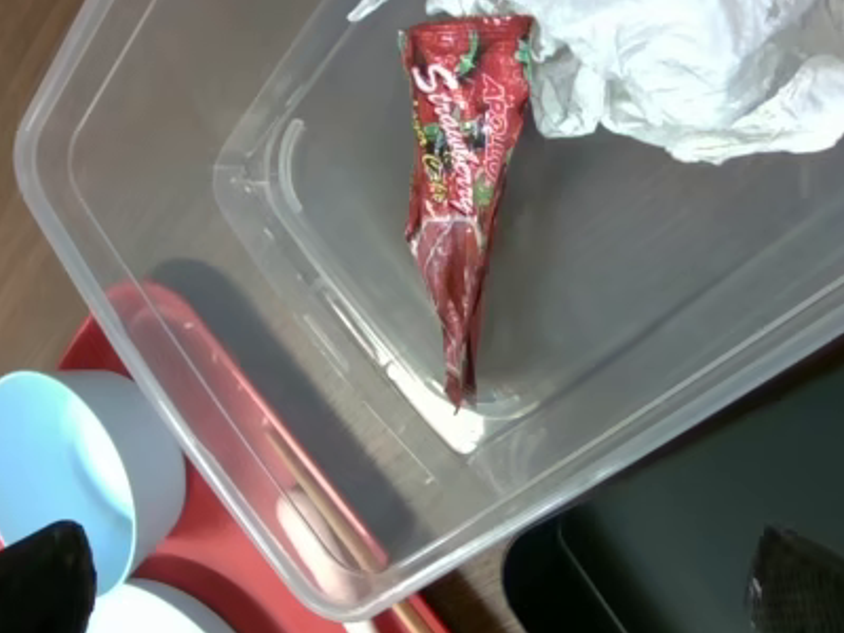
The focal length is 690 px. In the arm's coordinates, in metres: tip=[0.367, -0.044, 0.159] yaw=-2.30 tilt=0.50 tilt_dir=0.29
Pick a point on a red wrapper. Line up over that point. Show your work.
Red wrapper: pixel (465, 53)
Going straight down, the gripper lands at: (619, 333)
Error right in the picture ≈ -0.051 m
Error up in the picture ≈ 0.094 m
Picture right, in the arm's axes = (cos(yaw), sin(yaw)) = (cos(-2.30), sin(-2.30)) = (-0.666, -0.746)
Picture up, in the arm's axes = (-sin(yaw), cos(yaw)) = (0.746, -0.666)
Move = error right × picture right + error up × picture up = -0.051 × (-0.666, -0.746) + 0.094 × (0.746, -0.666) = (0.104, -0.025) m
Target = tip + move = (0.367, -0.044) + (0.104, -0.025) = (0.471, -0.069) m
Distance to move = √(0.104² + (-0.025)²) = 0.107 m
Lined up before the move (within 0.02 m)? 0.107 ≥ 0.02, so no
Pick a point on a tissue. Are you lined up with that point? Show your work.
Tissue: pixel (733, 36)
Going straight down, the gripper lands at: (619, 333)
Error right in the picture ≈ 0.031 m
Error up in the picture ≈ 0.085 m
Picture right, in the arm's axes = (cos(yaw), sin(yaw)) = (cos(-2.30), sin(-2.30)) = (-0.666, -0.746)
Picture up, in the arm's axes = (-sin(yaw), cos(yaw)) = (0.746, -0.666)
Move = error right × picture right + error up × picture up = 0.031 × (-0.666, -0.746) + 0.085 × (0.746, -0.666) = (0.043, -0.080) m
Target = tip + move = (0.367, -0.044) + (0.043, -0.080) = (0.410, -0.124) m
Distance to move = √(0.043² + (-0.080)²) = 0.091 m
Lined up (within 0.02 m)? 0.091 ≥ 0.02, so no
